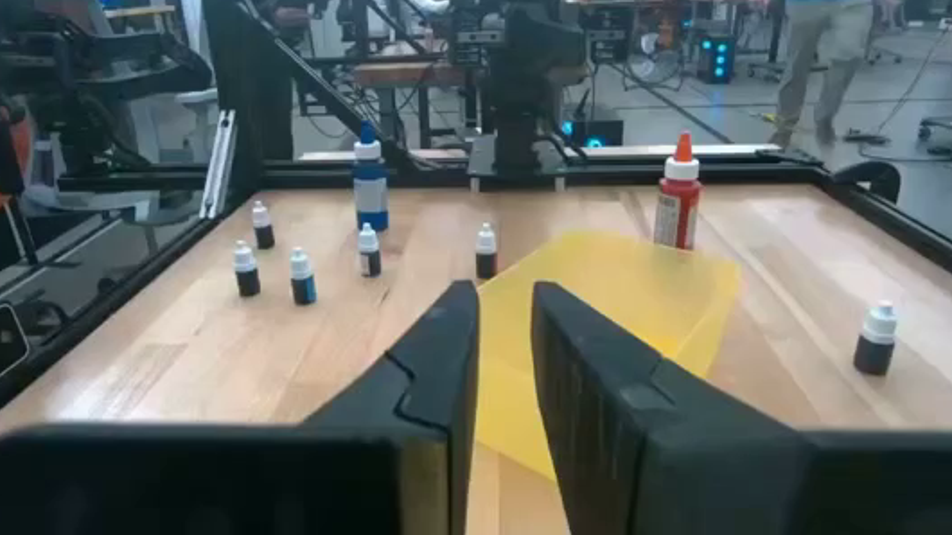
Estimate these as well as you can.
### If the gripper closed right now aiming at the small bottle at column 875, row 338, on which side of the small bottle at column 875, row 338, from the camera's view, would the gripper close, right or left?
left

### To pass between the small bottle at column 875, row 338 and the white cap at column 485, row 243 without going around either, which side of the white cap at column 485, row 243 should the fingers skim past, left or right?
right

